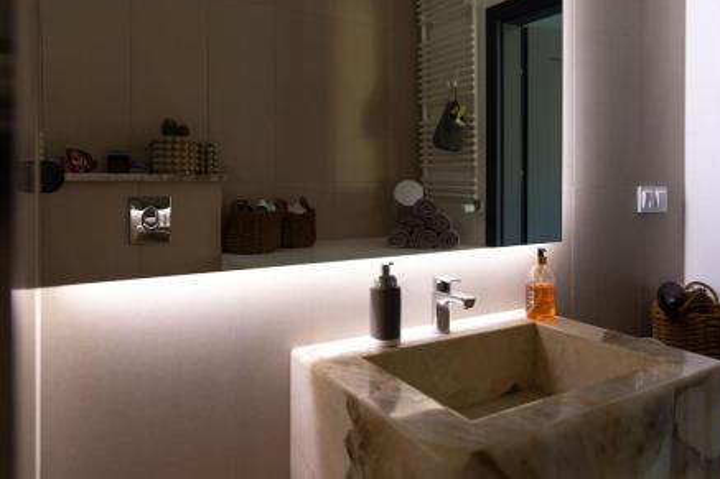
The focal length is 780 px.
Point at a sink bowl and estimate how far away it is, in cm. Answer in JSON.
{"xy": [506, 366], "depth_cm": 175.9}
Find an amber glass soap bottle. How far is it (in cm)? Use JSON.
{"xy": [541, 290], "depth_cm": 184.8}
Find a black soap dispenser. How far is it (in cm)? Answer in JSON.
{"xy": [386, 308], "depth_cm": 160.5}
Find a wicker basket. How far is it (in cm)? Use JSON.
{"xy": [704, 326], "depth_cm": 192.8}
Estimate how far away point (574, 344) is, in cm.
172.0
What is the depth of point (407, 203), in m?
1.71
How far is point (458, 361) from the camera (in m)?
1.68
